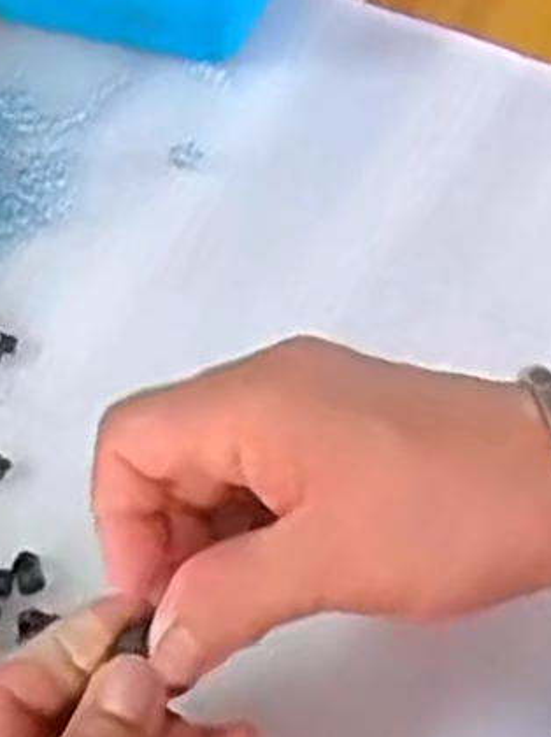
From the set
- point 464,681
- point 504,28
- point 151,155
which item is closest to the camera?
point 464,681

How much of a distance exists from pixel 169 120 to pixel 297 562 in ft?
0.85

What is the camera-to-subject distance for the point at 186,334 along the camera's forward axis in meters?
0.45

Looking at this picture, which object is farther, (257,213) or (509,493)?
(257,213)

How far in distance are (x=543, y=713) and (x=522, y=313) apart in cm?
14.2

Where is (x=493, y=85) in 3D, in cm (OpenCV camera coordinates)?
(9.0, -11.6, 51.4)

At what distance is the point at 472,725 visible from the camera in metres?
0.37

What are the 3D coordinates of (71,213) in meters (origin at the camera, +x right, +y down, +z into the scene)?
(-0.079, -0.059, 0.478)

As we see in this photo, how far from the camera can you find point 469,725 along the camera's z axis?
374 millimetres

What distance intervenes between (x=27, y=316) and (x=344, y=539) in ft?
0.66

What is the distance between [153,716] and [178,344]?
0.548 feet

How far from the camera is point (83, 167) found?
489 mm

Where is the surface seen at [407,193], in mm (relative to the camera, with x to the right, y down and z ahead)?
(51, -67, 483)

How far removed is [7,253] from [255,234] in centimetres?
9.3

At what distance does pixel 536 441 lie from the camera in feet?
0.93

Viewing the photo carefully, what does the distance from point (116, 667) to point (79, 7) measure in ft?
1.00

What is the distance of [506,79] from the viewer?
515 millimetres

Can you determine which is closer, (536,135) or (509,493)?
(509,493)

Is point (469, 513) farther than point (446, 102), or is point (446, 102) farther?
point (446, 102)

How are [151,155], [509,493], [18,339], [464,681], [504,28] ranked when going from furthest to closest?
[504,28]
[151,155]
[18,339]
[464,681]
[509,493]

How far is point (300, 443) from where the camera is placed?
28.9cm

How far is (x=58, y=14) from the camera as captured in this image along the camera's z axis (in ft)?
1.73

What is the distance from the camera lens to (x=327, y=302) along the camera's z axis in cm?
46.0
